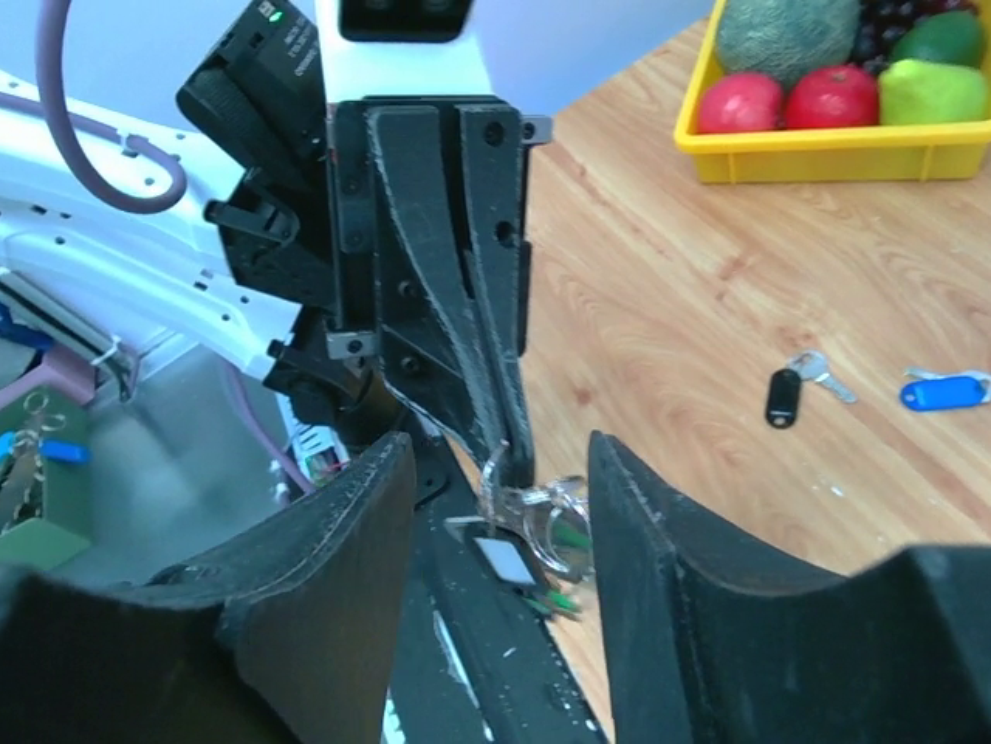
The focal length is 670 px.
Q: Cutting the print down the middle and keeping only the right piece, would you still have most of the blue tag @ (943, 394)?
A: yes
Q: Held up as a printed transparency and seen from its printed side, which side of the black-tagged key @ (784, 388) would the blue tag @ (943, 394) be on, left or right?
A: right
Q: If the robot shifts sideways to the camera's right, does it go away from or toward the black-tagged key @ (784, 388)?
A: toward
